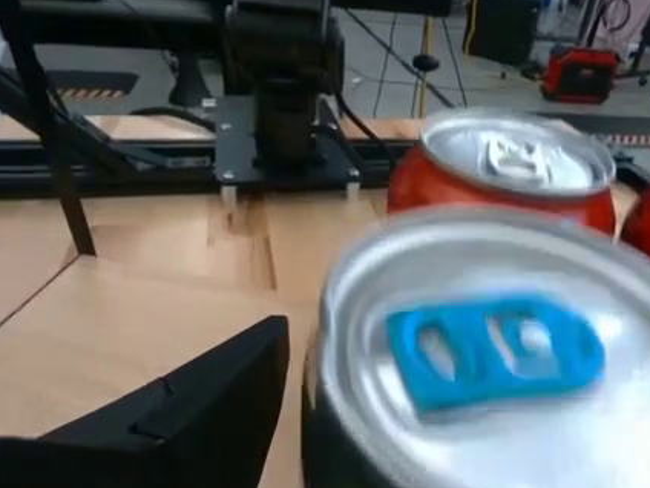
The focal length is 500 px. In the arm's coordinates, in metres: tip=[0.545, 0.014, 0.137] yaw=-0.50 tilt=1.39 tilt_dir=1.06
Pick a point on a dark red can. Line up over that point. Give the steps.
Dark red can: pixel (492, 157)
Spot straight below the gripper: below the image
Error right in the image ≈ 0.017 m
Error up in the image ≈ 0.048 m
Image right, in the arm's axes = (cos(yaw), sin(yaw)) = (cos(-0.50), sin(-0.50)) = (0.878, -0.479)
Image up, in the arm's axes = (-sin(yaw), cos(yaw)) = (0.479, 0.878)
Move = error right * image right + error up * image up = 0.017 * (0.878, -0.479) + 0.048 * (0.479, 0.878) = (0.038, 0.034) m
New position = tip + move = (0.545, 0.014) + (0.038, 0.034) = (0.583, 0.048) m
Length of the move = sqrt(0.038^2 + 0.034^2) = 0.051 m
Lined up before moving (within 0.02 m)? 0.051 >= 0.02, so no
